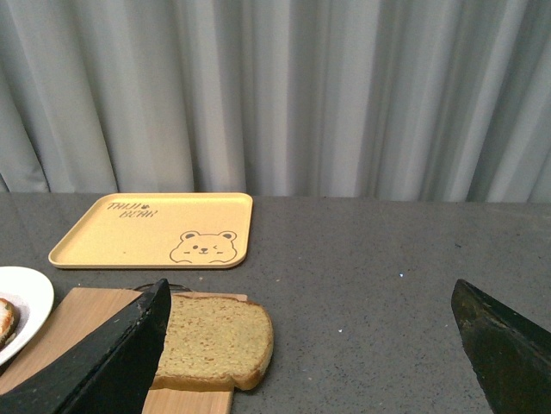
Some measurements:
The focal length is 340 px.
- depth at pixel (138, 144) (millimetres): 672
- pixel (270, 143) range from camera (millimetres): 700
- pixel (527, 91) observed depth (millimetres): 604
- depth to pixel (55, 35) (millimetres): 561
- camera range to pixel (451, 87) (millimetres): 627
